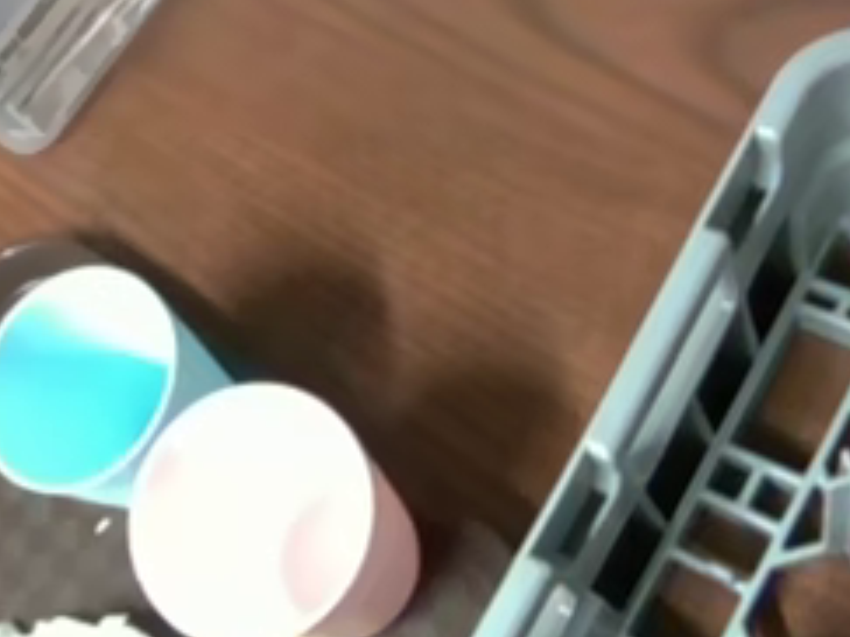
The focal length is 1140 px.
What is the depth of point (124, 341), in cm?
40.6
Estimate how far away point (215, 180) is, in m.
0.48
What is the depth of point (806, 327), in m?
0.36
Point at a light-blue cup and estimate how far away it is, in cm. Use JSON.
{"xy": [96, 365], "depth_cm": 40.6}
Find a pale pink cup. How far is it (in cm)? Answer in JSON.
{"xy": [274, 540], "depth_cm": 36.2}
